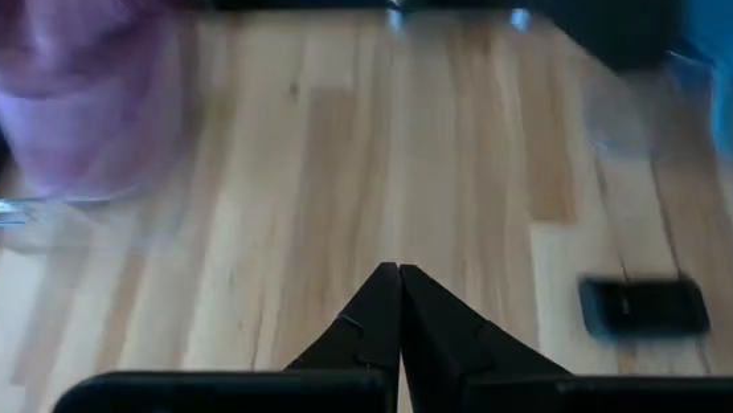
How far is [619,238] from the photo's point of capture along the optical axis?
11.64 inches

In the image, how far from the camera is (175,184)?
0.340 meters

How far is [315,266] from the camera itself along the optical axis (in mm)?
303

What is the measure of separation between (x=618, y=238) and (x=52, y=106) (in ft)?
1.283

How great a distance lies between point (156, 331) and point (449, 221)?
218 millimetres

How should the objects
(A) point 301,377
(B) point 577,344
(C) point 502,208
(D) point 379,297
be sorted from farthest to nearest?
1. (C) point 502,208
2. (B) point 577,344
3. (D) point 379,297
4. (A) point 301,377

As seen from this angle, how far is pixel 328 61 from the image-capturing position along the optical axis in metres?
0.384

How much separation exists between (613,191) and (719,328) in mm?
108

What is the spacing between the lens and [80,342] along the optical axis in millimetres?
292

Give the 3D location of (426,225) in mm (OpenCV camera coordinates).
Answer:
(43, 14, 310)

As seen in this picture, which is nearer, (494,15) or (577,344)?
(577,344)

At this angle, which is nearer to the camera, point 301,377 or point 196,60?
point 301,377

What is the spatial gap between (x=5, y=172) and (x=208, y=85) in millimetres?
179

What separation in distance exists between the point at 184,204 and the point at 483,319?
0.999 feet

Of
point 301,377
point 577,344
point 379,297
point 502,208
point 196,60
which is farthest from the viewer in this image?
point 196,60

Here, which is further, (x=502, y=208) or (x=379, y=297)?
(x=502, y=208)

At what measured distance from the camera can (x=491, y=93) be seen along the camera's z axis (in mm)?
357

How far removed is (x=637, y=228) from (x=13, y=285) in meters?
0.455

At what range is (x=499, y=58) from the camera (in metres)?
0.371

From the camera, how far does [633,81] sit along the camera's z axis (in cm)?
34.9

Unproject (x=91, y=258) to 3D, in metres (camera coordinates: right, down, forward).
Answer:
(-0.206, 0.039, 0.319)

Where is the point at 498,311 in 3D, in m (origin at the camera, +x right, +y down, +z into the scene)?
(0.087, 0.069, 0.281)

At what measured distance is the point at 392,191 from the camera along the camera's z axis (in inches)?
12.78
